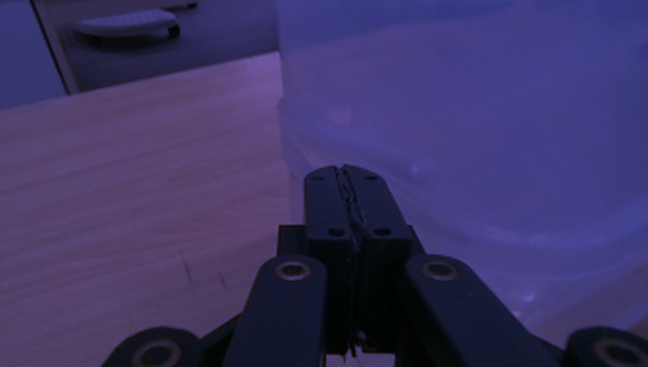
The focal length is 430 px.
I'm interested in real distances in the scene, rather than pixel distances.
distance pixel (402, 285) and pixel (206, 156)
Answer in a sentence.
The Euclidean distance from pixel (402, 285) to pixel (206, 156) measures 341mm.

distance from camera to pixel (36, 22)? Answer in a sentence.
Pixel (36, 22) sits 1153mm from the camera.

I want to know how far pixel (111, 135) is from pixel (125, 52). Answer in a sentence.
The segment joining pixel (111, 135) and pixel (125, 52) has a length of 1572mm.

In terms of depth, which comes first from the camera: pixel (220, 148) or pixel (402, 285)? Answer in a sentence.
Of pixel (220, 148) and pixel (402, 285), the one in front from the camera's view is pixel (402, 285).

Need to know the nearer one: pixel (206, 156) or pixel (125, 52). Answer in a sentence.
Out of pixel (206, 156) and pixel (125, 52), closest to the camera is pixel (206, 156).

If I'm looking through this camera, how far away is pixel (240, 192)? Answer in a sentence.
The photo places pixel (240, 192) at a depth of 360mm.

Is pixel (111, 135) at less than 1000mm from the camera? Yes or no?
Yes

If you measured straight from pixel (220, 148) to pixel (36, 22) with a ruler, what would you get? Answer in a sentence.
The real-world distance between pixel (220, 148) and pixel (36, 22) is approximately 1125mm.

